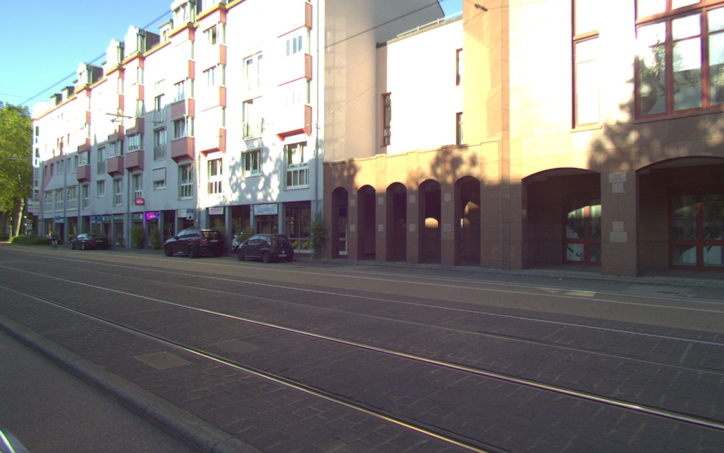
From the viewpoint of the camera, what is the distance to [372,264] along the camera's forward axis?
1943cm

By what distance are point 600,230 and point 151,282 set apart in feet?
52.9

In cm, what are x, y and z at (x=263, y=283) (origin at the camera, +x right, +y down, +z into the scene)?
(-231, 130, 1068)

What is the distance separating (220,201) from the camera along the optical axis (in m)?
30.3

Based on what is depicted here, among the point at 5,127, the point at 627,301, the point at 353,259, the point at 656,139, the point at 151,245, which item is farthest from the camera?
the point at 5,127

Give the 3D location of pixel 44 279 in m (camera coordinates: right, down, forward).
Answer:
(-8.12, 1.31, 11.76)

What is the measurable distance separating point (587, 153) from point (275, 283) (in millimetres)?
11163

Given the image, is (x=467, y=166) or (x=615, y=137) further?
(x=467, y=166)

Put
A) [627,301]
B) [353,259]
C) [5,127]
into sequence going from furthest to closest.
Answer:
[5,127] → [353,259] → [627,301]

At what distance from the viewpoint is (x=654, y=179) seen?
16.5m

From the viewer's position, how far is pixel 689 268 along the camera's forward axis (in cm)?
1441

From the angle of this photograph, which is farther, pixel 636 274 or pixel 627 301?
pixel 636 274

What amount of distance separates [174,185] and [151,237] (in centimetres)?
462

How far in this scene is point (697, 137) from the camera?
13.1 meters

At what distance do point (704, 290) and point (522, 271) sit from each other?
556 cm

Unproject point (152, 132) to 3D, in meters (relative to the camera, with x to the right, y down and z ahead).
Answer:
(-17.05, -7.47, 37.11)

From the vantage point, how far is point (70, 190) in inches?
2014

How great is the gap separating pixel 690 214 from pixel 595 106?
5.20m

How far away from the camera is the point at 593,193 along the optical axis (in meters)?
18.0

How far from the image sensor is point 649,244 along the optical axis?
16491mm

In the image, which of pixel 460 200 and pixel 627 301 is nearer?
pixel 627 301

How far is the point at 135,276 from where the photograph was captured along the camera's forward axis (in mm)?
12239

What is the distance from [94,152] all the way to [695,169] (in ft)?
161
